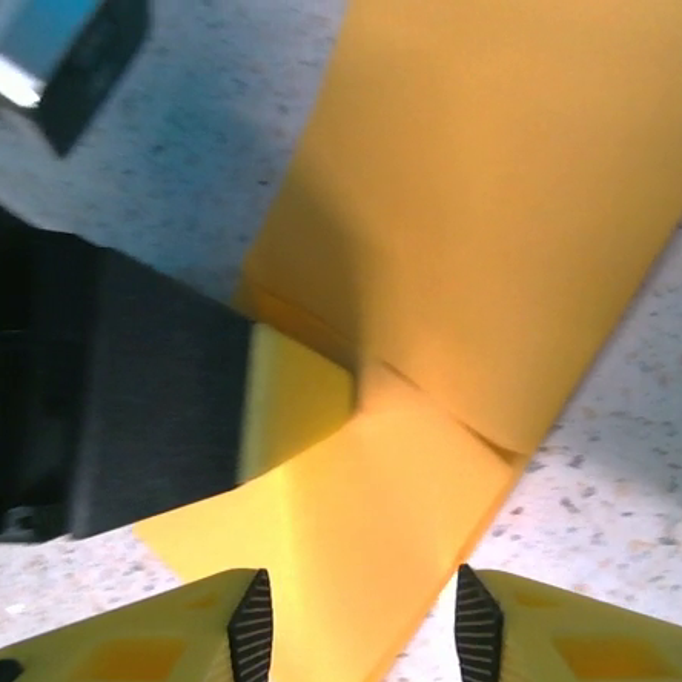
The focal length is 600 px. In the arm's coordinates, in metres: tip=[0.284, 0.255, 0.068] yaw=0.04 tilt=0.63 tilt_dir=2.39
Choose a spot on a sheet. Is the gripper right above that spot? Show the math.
Sheet: pixel (507, 231)
Spot straight below the gripper: (478, 509)
Offset right in the picture ≈ 0.008 m
Offset up in the picture ≈ 0.067 m
Picture right, in the arm's axes = (cos(yaw), sin(yaw)) = (cos(0.04), sin(0.04)) = (0.999, 0.040)
Picture up, in the arm's axes = (-sin(yaw), cos(yaw)) = (-0.040, 0.999)
Move = offset right × picture right + offset up × picture up = 0.008 × (0.999, 0.040) + 0.067 × (-0.040, 0.999) = (0.005, 0.067) m
Target = tip + move = (0.284, 0.255) + (0.005, 0.067) = (0.289, 0.322) m
Length of the move = √(0.005² + 0.067²) = 0.067 m
Lined up (within 0.02 m)? 0.067 ≥ 0.02, so no
